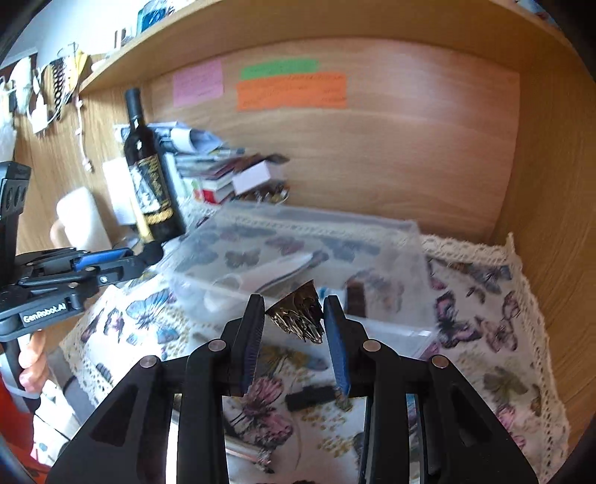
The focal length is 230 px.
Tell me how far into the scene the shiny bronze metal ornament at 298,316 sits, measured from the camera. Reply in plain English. Measured from the camera, the shiny bronze metal ornament at 298,316 is 13 centimeters away.
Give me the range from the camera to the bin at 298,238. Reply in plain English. The bin at 298,238 is at a depth of 36 centimeters.
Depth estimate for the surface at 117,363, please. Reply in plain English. Along the camera's viewing axis, the surface at 117,363 is 18 centimeters out.
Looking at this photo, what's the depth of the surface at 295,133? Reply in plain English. The camera is separated from the surface at 295,133 by 38 centimeters.
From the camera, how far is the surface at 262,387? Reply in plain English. The distance between the lens and the surface at 262,387 is 18 centimeters.
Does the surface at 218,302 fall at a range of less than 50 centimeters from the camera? yes
